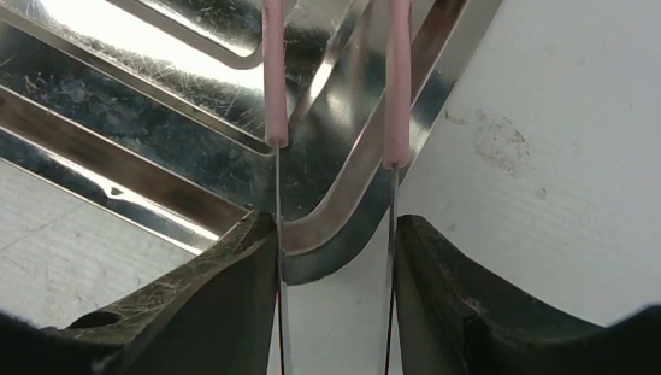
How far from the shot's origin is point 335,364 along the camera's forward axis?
0.21 meters

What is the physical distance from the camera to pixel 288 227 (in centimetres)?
19.8

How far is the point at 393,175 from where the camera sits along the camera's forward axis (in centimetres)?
19.2

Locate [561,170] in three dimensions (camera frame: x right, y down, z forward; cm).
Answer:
(9.3, -0.7, 20.6)

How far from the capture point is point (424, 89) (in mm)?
187

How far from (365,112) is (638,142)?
11.3 cm

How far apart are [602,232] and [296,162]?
0.13 metres

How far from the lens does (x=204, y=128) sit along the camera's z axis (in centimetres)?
19.1

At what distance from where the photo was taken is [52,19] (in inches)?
7.09

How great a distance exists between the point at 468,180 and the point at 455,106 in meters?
0.03

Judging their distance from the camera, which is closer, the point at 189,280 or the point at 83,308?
the point at 189,280

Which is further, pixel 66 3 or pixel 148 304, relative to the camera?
pixel 66 3

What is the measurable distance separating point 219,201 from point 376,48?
0.266 feet

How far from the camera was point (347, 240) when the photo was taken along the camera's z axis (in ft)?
0.64

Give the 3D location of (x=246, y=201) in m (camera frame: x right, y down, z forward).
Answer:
(-0.031, 0.005, 0.196)

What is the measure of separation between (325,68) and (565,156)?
0.333 ft

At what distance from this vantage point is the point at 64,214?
192 millimetres

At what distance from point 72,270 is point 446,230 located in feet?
0.46

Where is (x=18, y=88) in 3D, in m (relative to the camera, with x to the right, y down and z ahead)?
(-0.109, -0.034, 0.182)

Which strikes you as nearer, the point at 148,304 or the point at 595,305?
the point at 148,304

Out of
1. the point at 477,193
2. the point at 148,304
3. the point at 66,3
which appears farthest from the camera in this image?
the point at 477,193

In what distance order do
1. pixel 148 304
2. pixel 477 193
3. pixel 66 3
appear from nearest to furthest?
pixel 148 304 < pixel 66 3 < pixel 477 193

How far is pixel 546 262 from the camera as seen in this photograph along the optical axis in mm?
211
